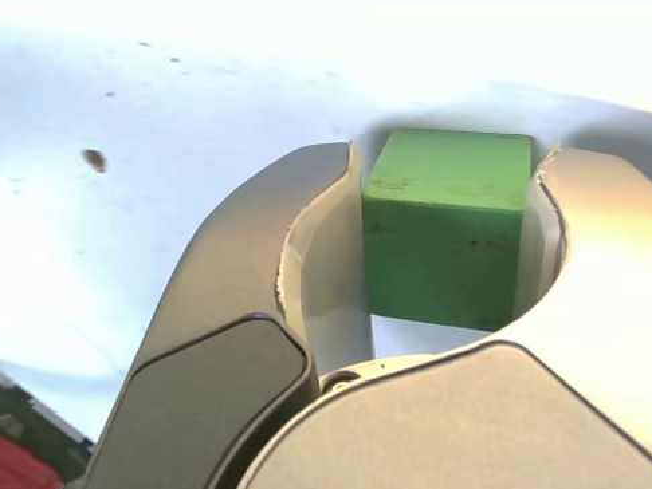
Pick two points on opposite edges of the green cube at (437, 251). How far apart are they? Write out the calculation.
Actual span ≈ 5.2 cm
Edge pixels: (429, 321), (453, 132)
Span in the image = √((453 - 429)² + (321 - 132)²) = 191 px
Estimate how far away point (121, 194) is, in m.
0.212
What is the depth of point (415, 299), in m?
0.128
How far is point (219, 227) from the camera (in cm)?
9.4
